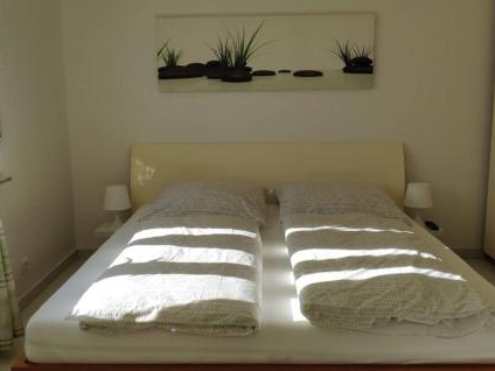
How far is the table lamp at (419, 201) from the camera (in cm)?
324.4
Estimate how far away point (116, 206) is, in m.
3.330
